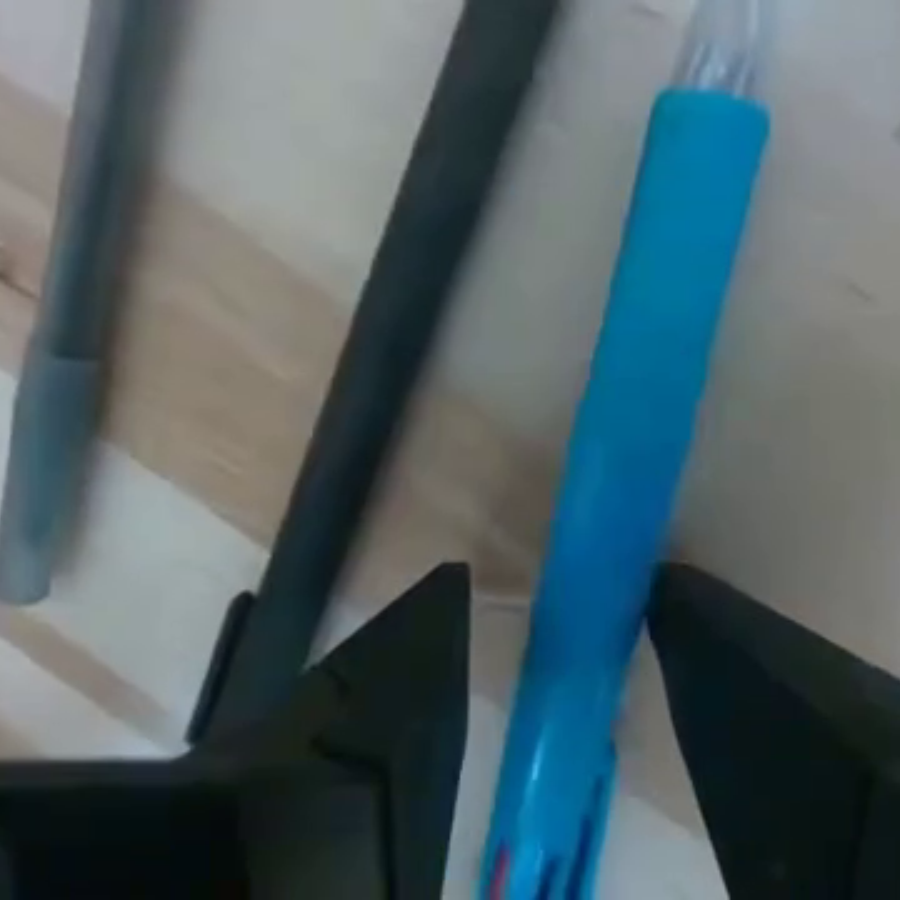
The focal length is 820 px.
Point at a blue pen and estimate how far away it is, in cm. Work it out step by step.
Location: (708, 116)
Edges: (571, 437), (680, 462)
Apparent size = √((680 − 571)² + (462 − 437)²) = 112 px
True size ≈ 1.3 cm
Distance = focal length × true size ÷ apparent size = 820 × 1.3 ÷ 112 = 9.5 cm
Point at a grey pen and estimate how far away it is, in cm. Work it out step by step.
Location: (53, 408)
Edges: (43, 293), (114, 307)
Apparent size = √((114 − 43)² + (307 − 293)²) = 72 px
True size ≈ 1.0 cm
Distance = focal length × true size ÷ apparent size = 820 × 1.0 ÷ 72 = 11.4 cm
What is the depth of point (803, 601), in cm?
10.7
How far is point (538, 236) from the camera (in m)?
0.10
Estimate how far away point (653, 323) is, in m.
0.09
